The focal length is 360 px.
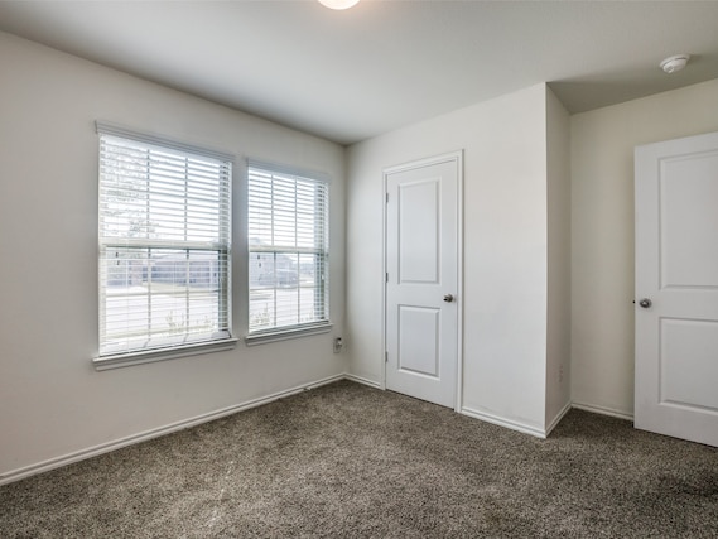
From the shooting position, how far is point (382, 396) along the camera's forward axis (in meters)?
3.31

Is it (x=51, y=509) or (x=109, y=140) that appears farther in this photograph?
(x=109, y=140)

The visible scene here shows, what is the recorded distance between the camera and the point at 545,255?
2.54 m

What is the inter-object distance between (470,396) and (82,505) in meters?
2.54

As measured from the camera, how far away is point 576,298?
3.05 m

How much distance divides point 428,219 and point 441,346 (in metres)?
1.12

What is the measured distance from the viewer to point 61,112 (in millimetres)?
2168

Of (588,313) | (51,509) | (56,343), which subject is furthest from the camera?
(588,313)

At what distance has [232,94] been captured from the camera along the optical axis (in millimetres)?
2699

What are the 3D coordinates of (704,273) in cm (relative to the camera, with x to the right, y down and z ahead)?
(231, 3, 240)

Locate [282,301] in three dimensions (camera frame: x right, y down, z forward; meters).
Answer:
(-0.71, 0.29, 3.34)

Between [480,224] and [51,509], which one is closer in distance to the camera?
[51,509]

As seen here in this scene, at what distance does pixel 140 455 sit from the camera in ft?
7.50

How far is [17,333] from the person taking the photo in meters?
2.02

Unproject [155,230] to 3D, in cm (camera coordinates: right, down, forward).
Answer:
(-142, -27, 254)

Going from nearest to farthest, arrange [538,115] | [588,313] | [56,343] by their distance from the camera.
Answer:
[56,343] < [538,115] < [588,313]

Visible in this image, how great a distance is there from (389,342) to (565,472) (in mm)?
1747

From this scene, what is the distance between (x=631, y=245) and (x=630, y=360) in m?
0.90

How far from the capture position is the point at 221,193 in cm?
290

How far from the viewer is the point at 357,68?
2338 millimetres

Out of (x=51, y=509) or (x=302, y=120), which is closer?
(x=51, y=509)

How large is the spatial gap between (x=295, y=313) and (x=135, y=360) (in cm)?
137

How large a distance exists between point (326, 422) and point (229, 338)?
102cm
